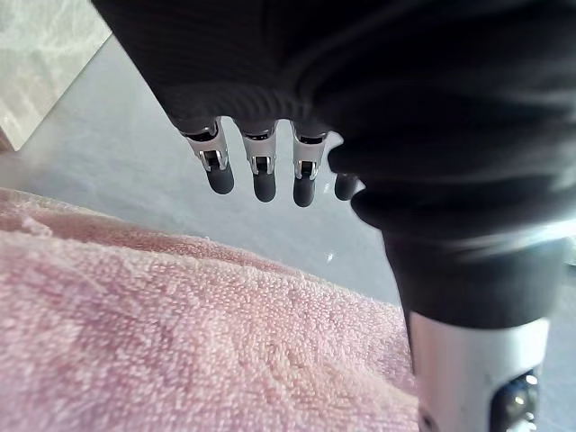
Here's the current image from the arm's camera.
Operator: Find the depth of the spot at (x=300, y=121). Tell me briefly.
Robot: The spot at (x=300, y=121) sits about 8.8 cm away.
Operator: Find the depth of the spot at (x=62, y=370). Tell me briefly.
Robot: The spot at (x=62, y=370) sits about 5.1 cm away.
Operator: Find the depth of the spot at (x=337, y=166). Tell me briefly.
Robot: The spot at (x=337, y=166) sits about 6.4 cm away.
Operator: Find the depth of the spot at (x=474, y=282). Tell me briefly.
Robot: The spot at (x=474, y=282) sits about 4.8 cm away.
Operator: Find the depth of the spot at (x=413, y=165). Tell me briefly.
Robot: The spot at (x=413, y=165) sits about 4.9 cm away.
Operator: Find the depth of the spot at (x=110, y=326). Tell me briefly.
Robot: The spot at (x=110, y=326) sits about 6.1 cm away.
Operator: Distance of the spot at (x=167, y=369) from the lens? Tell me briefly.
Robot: That's 6.1 cm.
